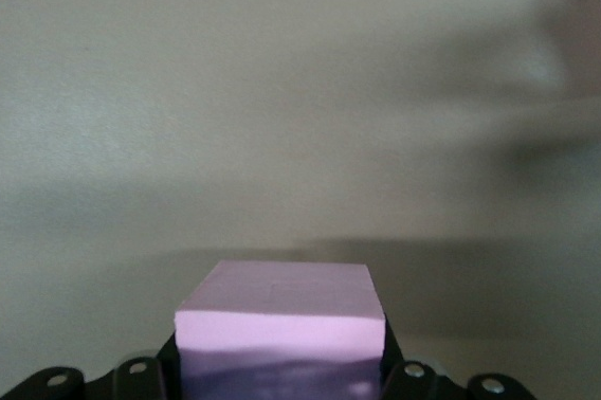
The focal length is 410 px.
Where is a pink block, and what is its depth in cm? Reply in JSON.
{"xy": [280, 341], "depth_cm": 11.8}
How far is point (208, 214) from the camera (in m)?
0.244
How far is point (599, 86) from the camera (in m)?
0.232
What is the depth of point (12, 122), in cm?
24.1
